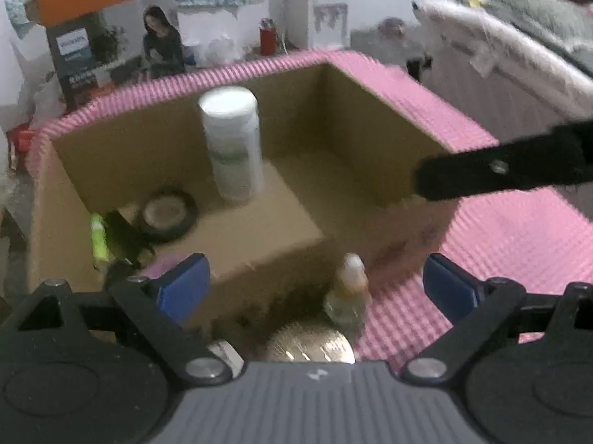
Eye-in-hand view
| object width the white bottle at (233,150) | 5.0 cm |
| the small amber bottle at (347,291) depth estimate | 22.0 cm |
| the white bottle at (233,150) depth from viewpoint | 34.2 cm |
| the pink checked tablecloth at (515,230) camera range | 33.5 cm |
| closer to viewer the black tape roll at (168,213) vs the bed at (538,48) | The black tape roll |
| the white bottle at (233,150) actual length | 11.6 cm |
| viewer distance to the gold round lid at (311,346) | 21.2 cm |
